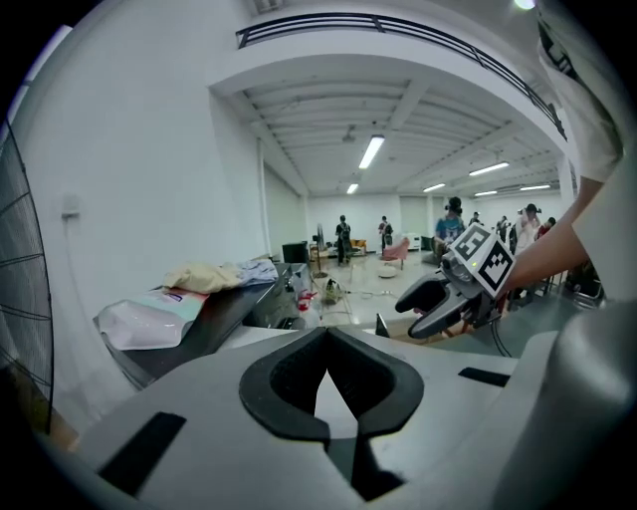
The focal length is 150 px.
### camera to the point at (271,128) distance pls
1.89 m.

### i need the depth for the point at (293,266)
2.19 m.

### Does the point at (374,311) lie farther from the camera than the point at (332,188)? Return a boolean.
False

### What's the z-distance of the point at (357,182) from the camera?
4.54 m.

### Tell me which of the point at (322,141) and the point at (287,270) sits nearer to the lens.
The point at (287,270).

